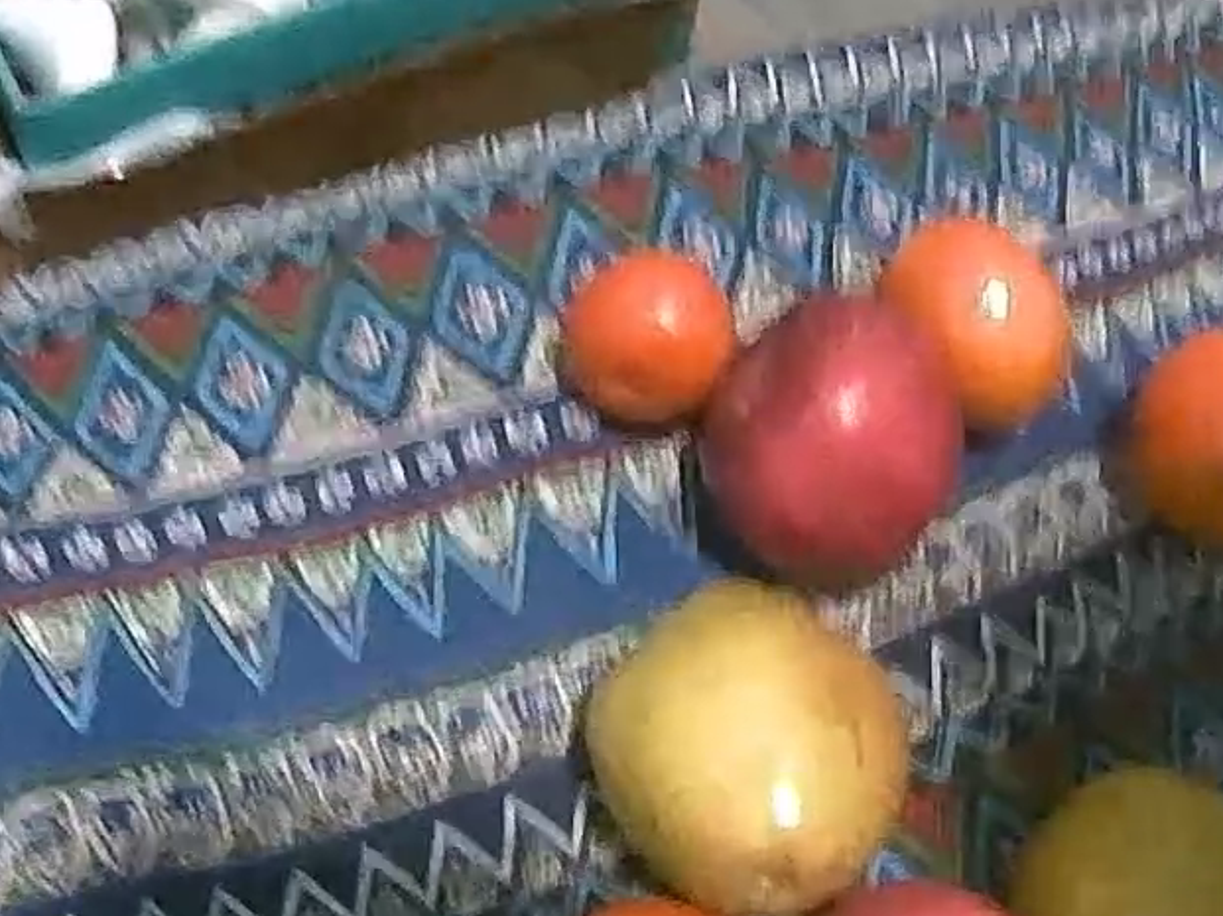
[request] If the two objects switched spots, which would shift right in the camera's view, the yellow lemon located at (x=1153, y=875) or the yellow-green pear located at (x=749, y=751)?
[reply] the yellow-green pear
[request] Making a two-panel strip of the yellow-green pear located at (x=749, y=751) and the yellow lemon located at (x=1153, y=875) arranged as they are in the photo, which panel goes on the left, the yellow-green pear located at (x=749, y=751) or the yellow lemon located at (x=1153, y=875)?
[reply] the yellow-green pear
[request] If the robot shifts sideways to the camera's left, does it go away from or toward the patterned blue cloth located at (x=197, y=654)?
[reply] toward
